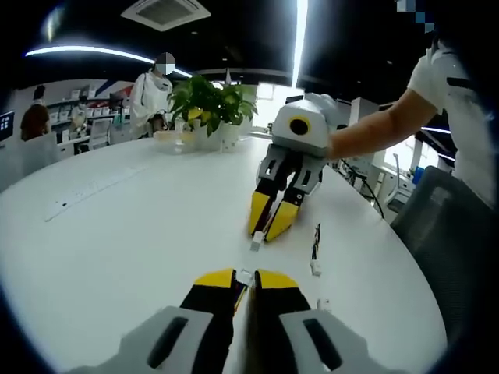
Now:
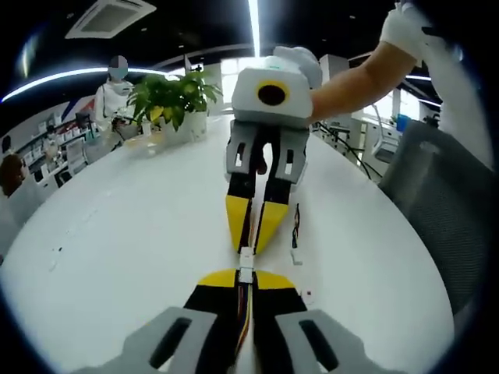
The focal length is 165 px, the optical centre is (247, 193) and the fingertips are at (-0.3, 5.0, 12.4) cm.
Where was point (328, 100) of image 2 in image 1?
[351, 140]
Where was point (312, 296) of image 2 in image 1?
[329, 304]
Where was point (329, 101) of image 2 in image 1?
[351, 141]
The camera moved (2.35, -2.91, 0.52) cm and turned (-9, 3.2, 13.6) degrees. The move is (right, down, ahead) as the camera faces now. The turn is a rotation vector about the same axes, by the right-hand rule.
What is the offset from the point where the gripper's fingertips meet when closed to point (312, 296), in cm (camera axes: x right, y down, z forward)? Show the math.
In image 1: (329, 304)
Lens distortion: large, but it mostly cancels out here
Corrected for the turn = (329, 304) rotated by (9, -3.2, -13.6) degrees = (330, 249)
Parallax in y = 249 - 296 = -47 px
Pixels from centre = 249 - 193 = 56 px
Depth = (focal length · move down - pixels from centre · move ahead) / parallax = (165 · (-2.91) - 56 · 0.52) / (-47) = (-480.15 - 29.12) / (-47) = -509.27 / (-47) = 10.8 cm
Right of the camera ≈ 5.4 cm
Down from the camera ≈ 8.4 cm
From the fingertips = (right, down, depth) - fingertips = (5.4, 8.4, 10.8) - (-0.3, 5.0, 12.4) = (5.7, 3.4, -1.6) cm
Between the fingers? no
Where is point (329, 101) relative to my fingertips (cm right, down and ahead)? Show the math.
In image 1: (351, 141)
Lens distortion: too large to triangulate
Depth by eye ≈ 21.7 cm
Right of the camera ≈ 13.6 cm
Down from the camera ≈ -15.2 cm
From the fingertips = (right, down, depth) - fingertips = (13.6, -15.2, 21.7) - (-0.3, 5.0, 12.4) = (13.9, -20.2, 9.3) cm
Between the fingers? no
